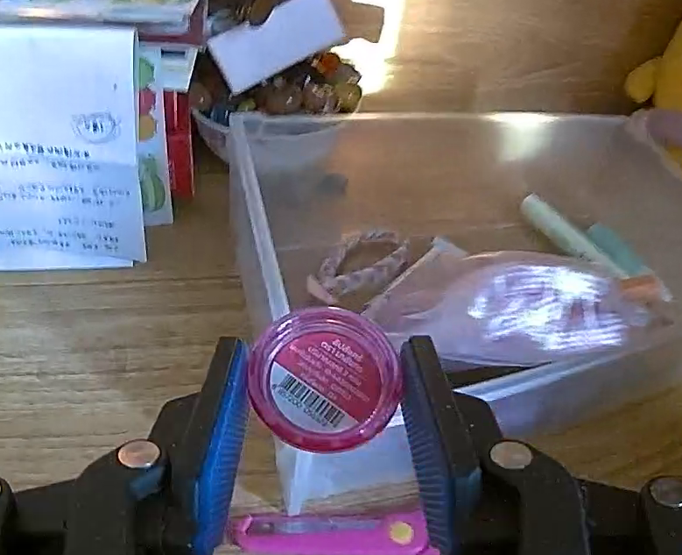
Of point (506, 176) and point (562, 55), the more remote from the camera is point (562, 55).
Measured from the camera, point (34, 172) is 8 in away.
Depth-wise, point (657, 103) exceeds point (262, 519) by 8 in.
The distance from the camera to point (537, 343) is 6 in.
